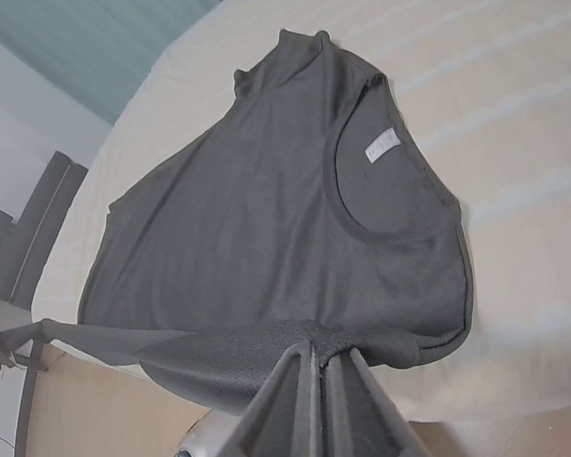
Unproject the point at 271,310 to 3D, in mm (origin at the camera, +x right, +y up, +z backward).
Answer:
(-12, -67, -246)

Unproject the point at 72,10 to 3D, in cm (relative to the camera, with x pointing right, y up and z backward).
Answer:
(-149.9, 141.1, -147.6)

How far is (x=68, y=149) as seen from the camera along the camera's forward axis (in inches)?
85.98

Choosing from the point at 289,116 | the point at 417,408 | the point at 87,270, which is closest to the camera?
the point at 417,408

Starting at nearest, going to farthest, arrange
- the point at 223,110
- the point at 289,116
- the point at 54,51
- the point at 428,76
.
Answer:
the point at 428,76, the point at 289,116, the point at 223,110, the point at 54,51

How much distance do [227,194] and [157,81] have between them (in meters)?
1.009

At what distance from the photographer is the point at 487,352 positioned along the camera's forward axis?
144mm

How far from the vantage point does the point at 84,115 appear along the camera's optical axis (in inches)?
91.28

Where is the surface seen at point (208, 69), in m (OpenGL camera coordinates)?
(-0.199, 0.391, -0.680)

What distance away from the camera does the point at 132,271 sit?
0.432m

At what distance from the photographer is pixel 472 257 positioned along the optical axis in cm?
16.6

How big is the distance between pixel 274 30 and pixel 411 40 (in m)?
0.365

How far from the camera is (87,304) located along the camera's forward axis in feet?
1.627

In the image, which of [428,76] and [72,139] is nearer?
[428,76]

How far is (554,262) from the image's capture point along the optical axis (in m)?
0.131

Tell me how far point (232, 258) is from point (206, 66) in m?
0.625

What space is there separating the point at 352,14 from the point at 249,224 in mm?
348

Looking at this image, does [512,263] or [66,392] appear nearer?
[512,263]

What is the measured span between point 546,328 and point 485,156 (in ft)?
0.398

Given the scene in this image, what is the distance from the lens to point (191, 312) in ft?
1.025

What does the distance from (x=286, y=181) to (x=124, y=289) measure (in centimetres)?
30.8

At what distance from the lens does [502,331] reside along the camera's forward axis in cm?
14.1

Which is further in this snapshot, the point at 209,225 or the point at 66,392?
the point at 66,392
